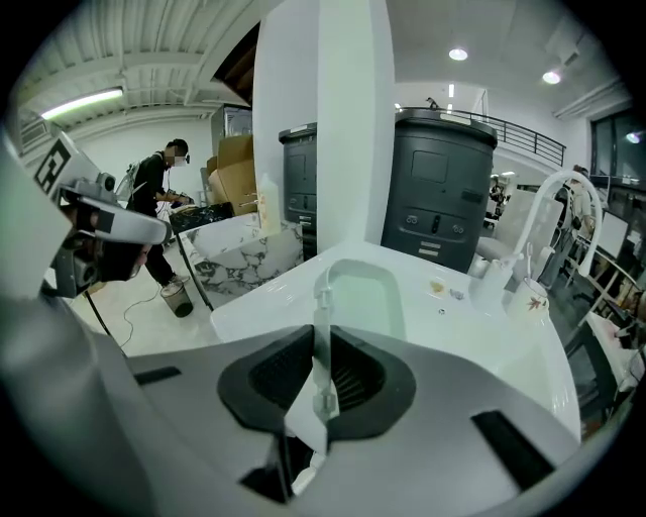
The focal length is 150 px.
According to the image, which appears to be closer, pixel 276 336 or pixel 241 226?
pixel 276 336

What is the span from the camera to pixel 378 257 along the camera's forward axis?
446 millimetres

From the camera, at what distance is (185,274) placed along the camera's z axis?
59.46 inches

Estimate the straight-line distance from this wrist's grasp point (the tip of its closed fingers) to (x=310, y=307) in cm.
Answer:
18.3

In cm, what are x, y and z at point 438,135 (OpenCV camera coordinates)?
(48.3, -49.0, 44.3)

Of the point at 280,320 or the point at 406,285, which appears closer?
the point at 280,320

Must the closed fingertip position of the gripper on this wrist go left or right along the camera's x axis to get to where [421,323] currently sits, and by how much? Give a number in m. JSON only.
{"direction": "right", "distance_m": 0.202}

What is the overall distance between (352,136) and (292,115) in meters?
1.152

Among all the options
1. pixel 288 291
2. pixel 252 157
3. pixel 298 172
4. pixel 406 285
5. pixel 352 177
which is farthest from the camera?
pixel 252 157

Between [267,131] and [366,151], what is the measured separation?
3.435ft

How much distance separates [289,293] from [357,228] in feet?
1.077

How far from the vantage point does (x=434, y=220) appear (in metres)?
0.603

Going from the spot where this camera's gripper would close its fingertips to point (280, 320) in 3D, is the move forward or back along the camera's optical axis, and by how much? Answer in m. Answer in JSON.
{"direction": "forward", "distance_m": 0.138}

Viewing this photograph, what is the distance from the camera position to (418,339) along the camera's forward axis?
226 mm

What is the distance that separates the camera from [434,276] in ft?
1.167

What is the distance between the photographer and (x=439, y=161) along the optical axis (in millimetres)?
490

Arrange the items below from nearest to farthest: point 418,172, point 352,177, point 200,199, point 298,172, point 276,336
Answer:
point 276,336 < point 352,177 < point 418,172 < point 298,172 < point 200,199

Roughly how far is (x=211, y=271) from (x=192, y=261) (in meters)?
0.067

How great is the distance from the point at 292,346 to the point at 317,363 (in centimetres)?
3.8

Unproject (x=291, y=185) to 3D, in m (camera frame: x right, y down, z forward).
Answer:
(-0.222, -0.487, 1.021)

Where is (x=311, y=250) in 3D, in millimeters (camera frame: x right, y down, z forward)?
(-82, -19, 1127)

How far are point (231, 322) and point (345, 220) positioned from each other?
455mm

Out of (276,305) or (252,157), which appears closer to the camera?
(276,305)

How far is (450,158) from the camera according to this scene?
0.462m

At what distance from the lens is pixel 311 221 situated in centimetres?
103.8

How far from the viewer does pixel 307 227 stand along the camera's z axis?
3.539 feet

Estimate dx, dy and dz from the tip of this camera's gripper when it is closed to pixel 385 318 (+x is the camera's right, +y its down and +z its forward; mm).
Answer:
(68, 11, 30)
